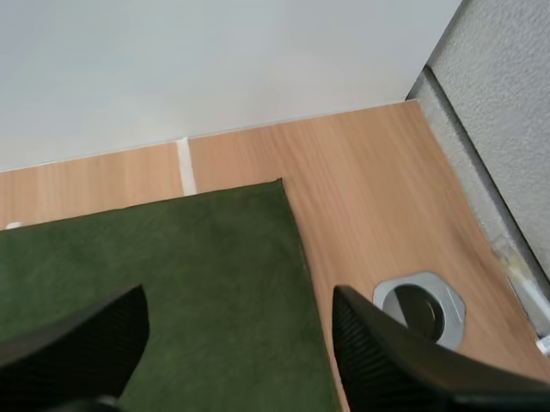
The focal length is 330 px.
The surface at (528, 150): how much farther than the surface at (55, 347)? Answer in millimeters. -> The gap is 180 mm.
depth of the surface at (304, 312) relative to the surface at (344, 350), how much more
Answer in millimeters. -> I'd say 173 mm.
Find the distance between the surface at (296, 263) and the camera. Answer in millimeters. -> That's 287 mm.
Along the viewing direction, how far away is the surface at (158, 303)? Answer in millimeters. -> That's 274 mm.
Tell me the distance from the viewpoint to the surface at (212, 366). Answer in millimeters. -> It's roughly 258 mm from the lens.
